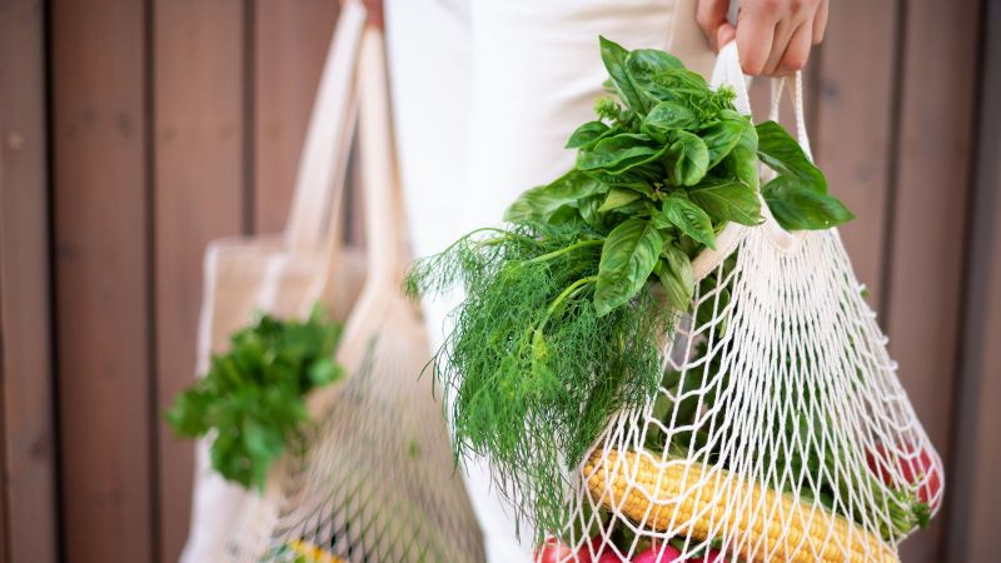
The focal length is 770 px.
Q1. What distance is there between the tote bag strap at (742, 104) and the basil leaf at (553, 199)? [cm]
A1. 11

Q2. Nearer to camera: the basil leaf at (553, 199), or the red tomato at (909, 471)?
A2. basil leaf

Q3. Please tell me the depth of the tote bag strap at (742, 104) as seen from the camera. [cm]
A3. 40

